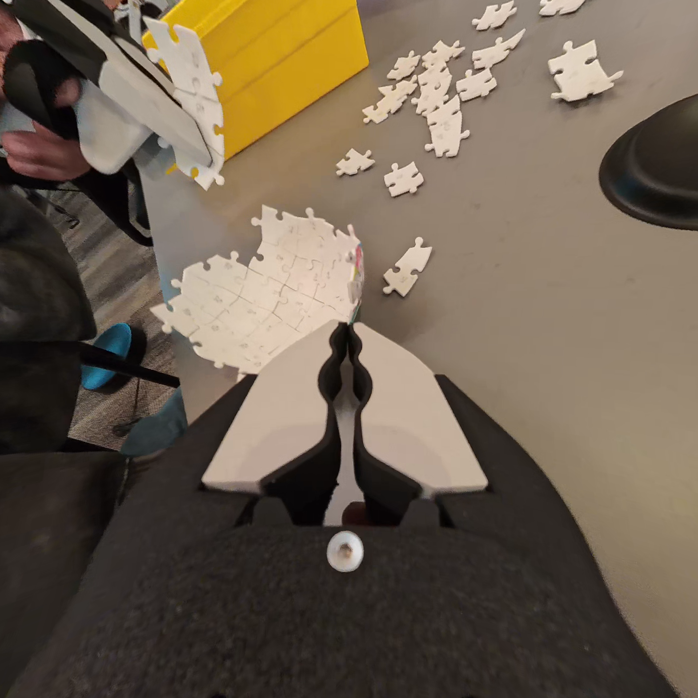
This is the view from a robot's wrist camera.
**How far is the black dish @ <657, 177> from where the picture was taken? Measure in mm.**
approx. 151 mm

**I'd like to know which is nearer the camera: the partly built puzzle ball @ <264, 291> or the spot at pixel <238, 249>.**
the partly built puzzle ball @ <264, 291>

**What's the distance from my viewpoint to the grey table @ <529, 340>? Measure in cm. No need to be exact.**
approx. 16 cm

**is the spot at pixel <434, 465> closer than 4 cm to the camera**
no

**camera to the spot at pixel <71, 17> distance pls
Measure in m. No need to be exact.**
approx. 0.14 m

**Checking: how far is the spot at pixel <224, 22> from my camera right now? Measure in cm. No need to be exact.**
approx. 28 cm

